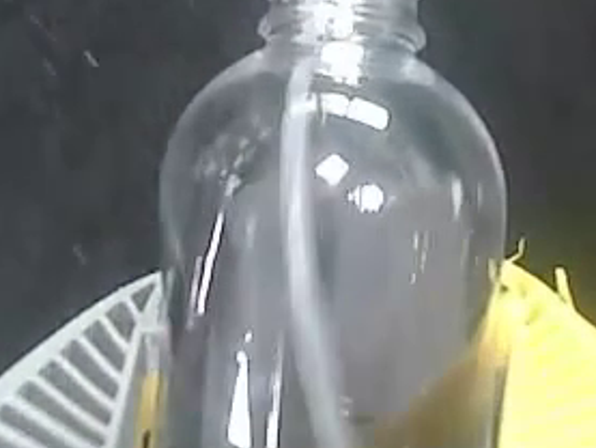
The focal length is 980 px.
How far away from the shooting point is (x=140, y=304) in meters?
0.121

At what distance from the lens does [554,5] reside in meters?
0.128

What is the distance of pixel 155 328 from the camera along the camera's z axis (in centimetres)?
11.8

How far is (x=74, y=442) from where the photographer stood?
3.93 inches

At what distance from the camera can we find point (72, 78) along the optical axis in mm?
136

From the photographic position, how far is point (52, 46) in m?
0.135

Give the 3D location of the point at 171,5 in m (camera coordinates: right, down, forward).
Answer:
(-0.017, -0.030, 0.133)

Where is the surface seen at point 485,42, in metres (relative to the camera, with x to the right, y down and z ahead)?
(0.025, -0.024, 0.129)

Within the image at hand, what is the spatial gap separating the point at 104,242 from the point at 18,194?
0.55 inches

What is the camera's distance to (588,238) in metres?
0.132

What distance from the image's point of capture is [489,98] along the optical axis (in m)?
0.131

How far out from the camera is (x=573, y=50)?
0.421ft

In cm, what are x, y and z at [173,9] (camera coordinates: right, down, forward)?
(-1.7, -2.9, 13.3)
